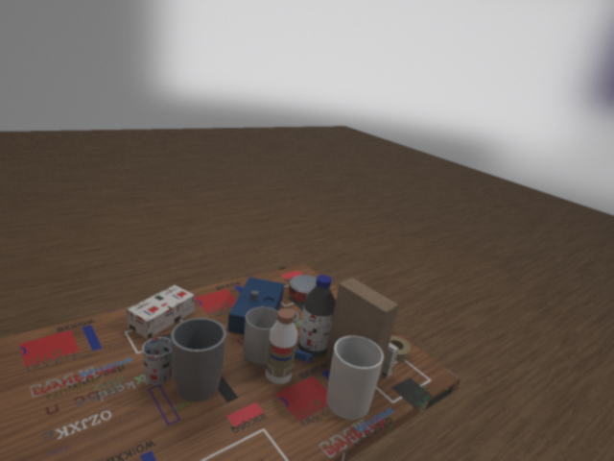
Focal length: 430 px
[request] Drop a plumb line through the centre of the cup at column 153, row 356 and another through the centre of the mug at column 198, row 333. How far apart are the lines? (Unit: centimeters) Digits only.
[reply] 7.6
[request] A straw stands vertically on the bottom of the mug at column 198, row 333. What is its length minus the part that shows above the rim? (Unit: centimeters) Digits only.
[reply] 11.2
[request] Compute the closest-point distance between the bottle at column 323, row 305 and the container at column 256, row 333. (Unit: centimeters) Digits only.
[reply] 4.5
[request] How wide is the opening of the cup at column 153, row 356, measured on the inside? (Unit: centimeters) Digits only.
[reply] 4.9
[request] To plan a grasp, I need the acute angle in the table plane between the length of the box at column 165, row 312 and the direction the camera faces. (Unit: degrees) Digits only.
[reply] 28
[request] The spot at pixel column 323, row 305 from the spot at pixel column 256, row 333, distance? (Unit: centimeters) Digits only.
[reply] 13.9
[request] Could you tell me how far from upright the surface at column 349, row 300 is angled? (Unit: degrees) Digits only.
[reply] 0
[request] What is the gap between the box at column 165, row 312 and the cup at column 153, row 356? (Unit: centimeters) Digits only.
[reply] 8.1
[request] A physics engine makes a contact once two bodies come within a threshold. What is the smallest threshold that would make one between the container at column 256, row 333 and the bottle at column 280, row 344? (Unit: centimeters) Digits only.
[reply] 1.0
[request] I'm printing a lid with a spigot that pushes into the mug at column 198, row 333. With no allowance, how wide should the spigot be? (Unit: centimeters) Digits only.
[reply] 8.1
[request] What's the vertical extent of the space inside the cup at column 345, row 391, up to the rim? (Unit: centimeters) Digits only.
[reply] 11.3
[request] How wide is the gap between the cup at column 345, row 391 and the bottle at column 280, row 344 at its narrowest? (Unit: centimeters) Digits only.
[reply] 7.3
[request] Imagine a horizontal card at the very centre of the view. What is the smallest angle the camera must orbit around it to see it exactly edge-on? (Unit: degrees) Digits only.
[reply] 24
